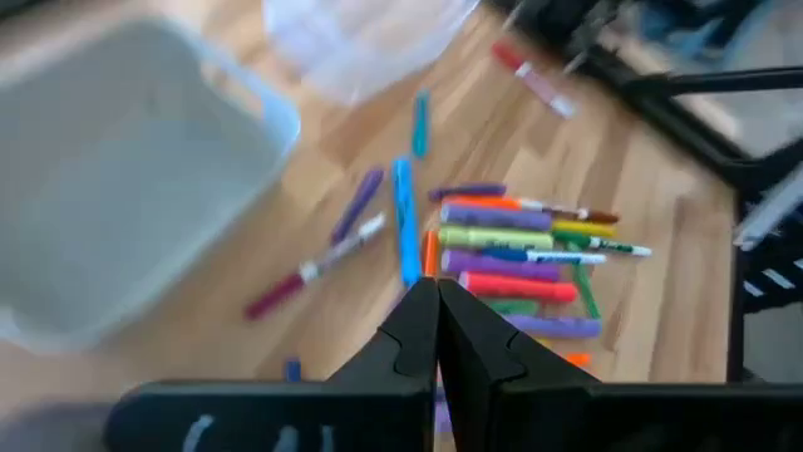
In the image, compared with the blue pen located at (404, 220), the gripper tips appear lower.
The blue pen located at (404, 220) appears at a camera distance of 0.354 m.
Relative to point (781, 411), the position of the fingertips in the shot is higher.
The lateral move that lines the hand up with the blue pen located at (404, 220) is 0.011 m left.
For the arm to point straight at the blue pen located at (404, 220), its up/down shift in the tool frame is 0.058 m down.
